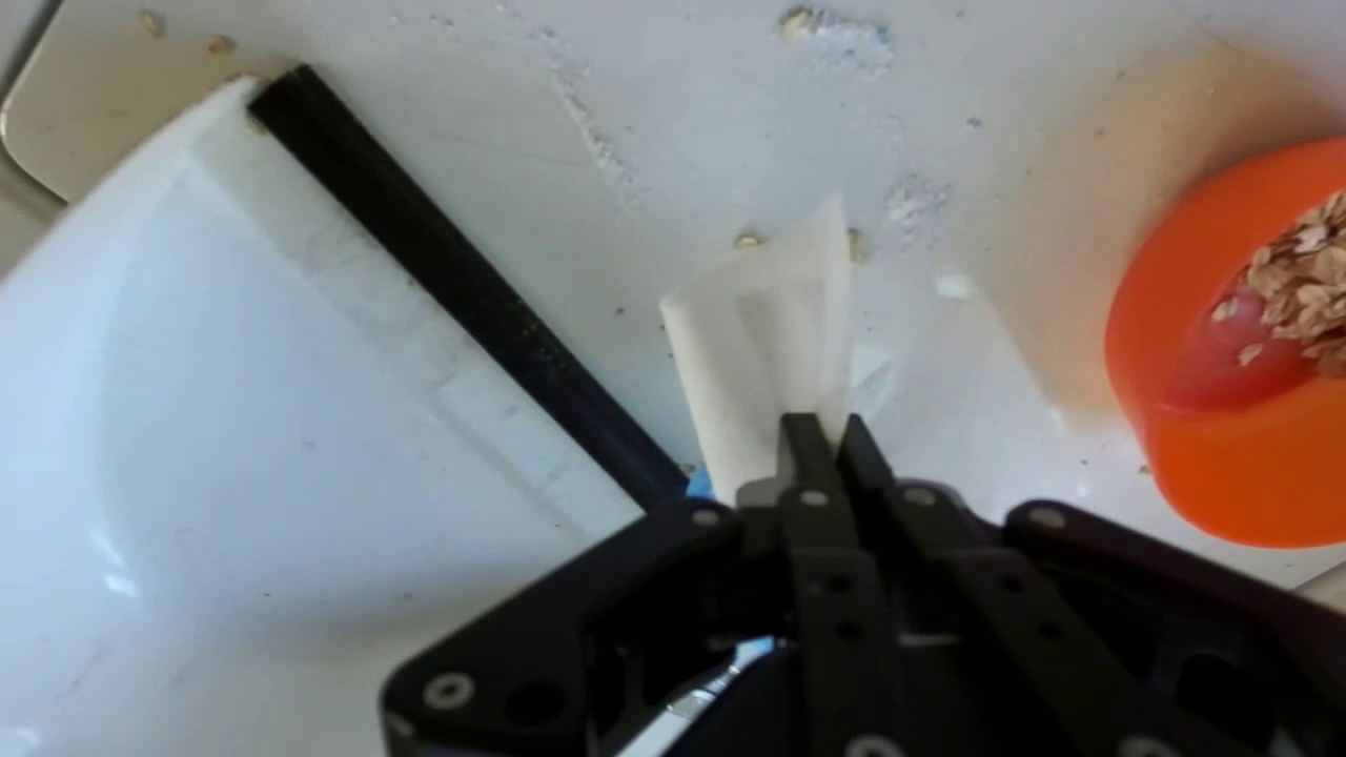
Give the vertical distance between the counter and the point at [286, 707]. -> around 3.2 cm
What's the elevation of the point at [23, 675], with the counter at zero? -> around 4.9 cm
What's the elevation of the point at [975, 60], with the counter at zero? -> around 0.0 cm
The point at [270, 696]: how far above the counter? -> around 2.9 cm
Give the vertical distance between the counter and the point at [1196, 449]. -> around 2.1 cm
